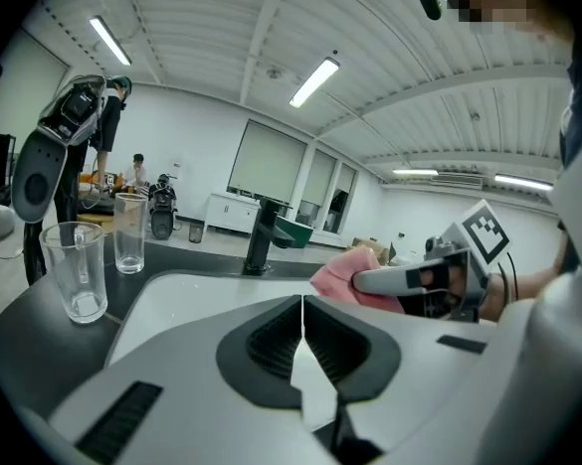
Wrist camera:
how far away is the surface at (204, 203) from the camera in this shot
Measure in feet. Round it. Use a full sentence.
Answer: From the lens, the surface at (204, 203) is about 10 feet away.
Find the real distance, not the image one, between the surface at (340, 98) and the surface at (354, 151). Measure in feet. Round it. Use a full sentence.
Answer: The actual distance between the surface at (340, 98) and the surface at (354, 151) is close to 7 feet.
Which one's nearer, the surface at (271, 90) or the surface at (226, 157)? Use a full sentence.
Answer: In this photo, of the surface at (271, 90) and the surface at (226, 157), the one closer to the camera is the surface at (271, 90).
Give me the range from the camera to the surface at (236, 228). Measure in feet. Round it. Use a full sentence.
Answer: From where the picture was taken, the surface at (236, 228) is about 9 feet away.
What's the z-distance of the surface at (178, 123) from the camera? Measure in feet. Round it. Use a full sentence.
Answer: Looking through the camera, the surface at (178, 123) is about 7 feet away.
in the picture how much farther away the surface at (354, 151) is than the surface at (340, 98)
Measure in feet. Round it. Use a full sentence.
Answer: Relative to the camera, the surface at (354, 151) is deeper than the surface at (340, 98) by 6 feet.
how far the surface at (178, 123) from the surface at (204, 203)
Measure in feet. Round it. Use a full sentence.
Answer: The real-world distance between the surface at (178, 123) and the surface at (204, 203) is approximately 6 feet.
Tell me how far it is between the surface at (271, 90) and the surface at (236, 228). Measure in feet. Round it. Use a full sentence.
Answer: Measured in 3D, the distance from the surface at (271, 90) to the surface at (236, 228) is 9 feet.
